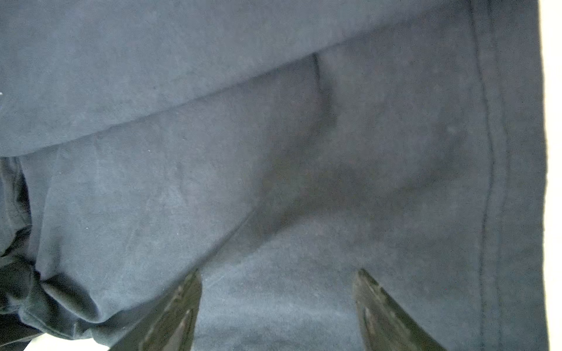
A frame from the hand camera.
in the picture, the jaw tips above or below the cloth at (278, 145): below
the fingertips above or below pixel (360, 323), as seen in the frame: above
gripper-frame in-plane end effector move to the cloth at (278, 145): 0.2 centimetres to the right and 4.6 centimetres up
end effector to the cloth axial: 5.8 centimetres
